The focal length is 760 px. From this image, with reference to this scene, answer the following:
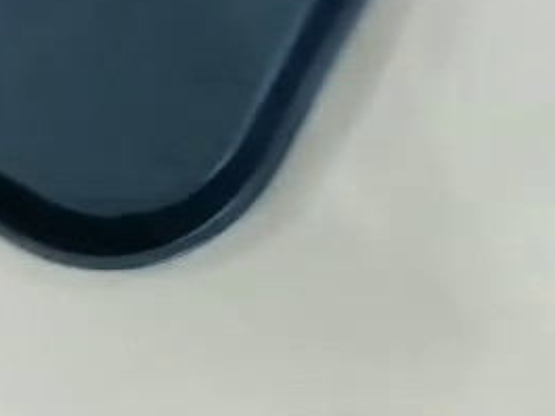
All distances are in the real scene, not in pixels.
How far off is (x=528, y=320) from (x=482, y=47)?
8.1 centimetres

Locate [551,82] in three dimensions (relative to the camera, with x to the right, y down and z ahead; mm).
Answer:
(78, -36, 206)

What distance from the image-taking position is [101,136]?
0.219 meters

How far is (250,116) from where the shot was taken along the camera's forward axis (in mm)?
215

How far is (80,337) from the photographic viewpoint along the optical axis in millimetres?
233

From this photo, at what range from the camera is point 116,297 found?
229 millimetres

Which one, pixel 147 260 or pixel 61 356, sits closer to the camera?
pixel 147 260

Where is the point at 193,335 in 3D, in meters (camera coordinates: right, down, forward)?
(-0.025, 0.039, 0.229)

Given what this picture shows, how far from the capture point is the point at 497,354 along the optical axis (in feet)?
0.722

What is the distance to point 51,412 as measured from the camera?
0.238 meters

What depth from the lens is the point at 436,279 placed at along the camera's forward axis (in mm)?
218

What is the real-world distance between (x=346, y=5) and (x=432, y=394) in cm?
11.7

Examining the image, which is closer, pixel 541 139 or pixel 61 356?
pixel 541 139

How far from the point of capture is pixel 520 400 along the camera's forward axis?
0.222 meters

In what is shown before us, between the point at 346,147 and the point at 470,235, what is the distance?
0.044 meters

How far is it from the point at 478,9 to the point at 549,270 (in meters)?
0.078

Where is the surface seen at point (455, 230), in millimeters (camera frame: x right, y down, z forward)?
(52, 6, 216)

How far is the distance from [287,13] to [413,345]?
0.340 ft

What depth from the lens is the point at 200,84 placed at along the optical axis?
0.214 m

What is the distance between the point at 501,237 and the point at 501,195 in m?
0.012

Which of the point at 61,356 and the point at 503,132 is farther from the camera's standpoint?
the point at 61,356
